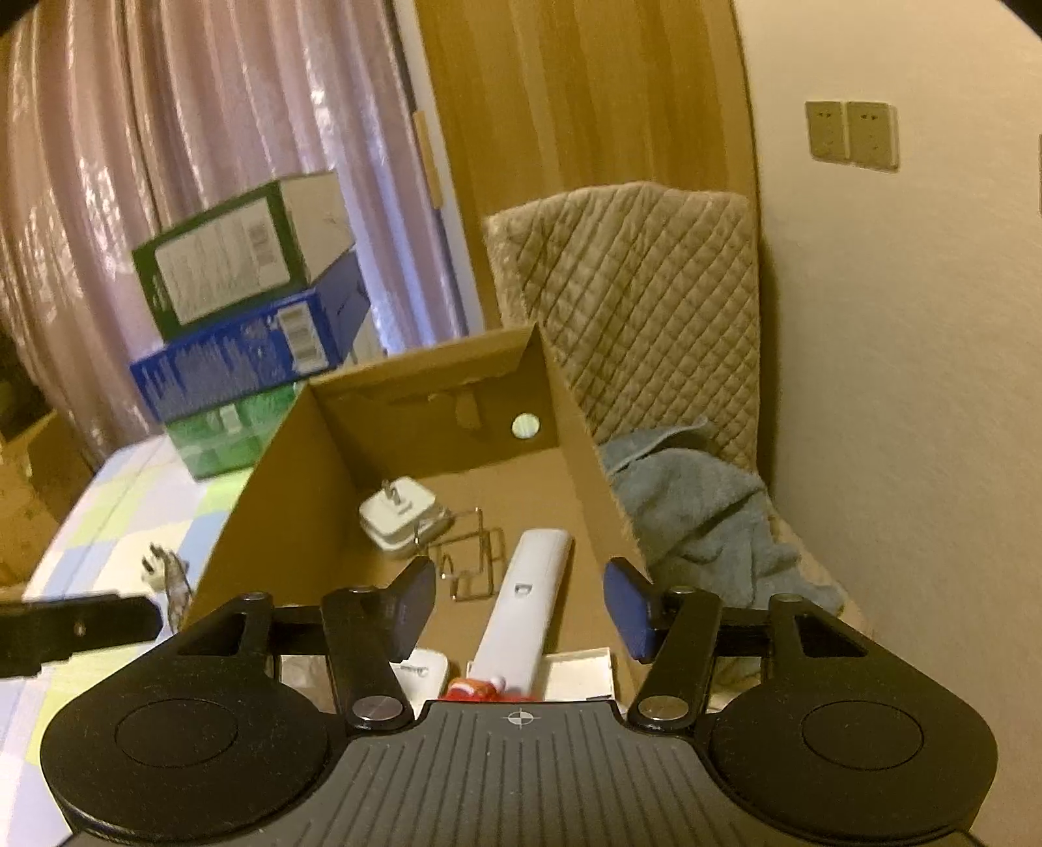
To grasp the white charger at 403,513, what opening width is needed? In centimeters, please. 6.3 cm.
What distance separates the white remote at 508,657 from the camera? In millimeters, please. 274 mm.
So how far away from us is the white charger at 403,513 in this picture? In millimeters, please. 388 mm.
